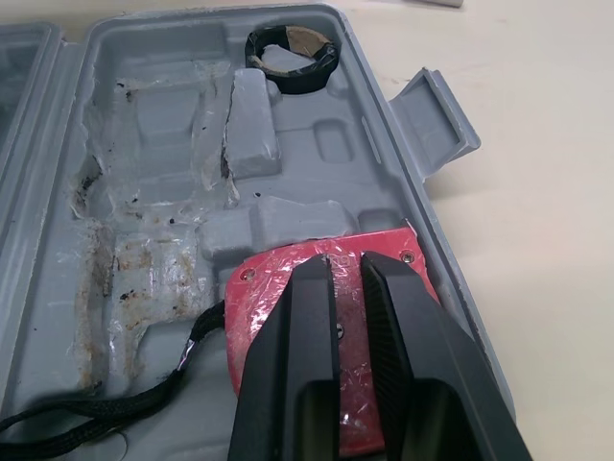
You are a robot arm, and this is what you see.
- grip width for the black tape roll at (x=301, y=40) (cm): 4
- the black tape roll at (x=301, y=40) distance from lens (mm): 184
